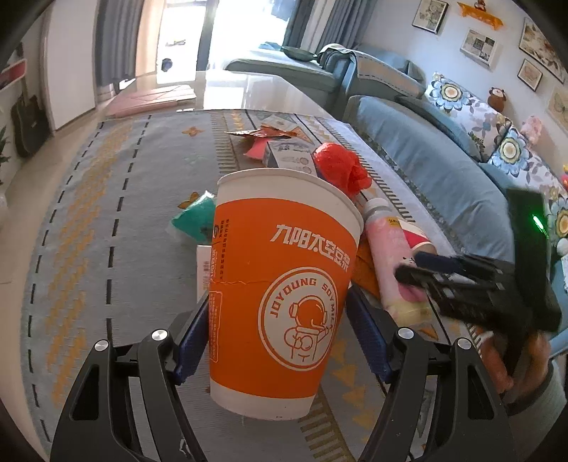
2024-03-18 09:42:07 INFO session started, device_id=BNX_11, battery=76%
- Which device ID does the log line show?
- BNX_11
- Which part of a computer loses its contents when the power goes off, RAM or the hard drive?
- RAM
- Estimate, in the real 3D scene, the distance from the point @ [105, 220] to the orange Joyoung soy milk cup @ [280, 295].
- About 0.252 m
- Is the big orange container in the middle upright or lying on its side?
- It is upright.
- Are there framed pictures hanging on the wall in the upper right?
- Yes, several framed pictures hang on the wall there.
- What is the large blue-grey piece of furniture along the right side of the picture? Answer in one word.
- Sofa
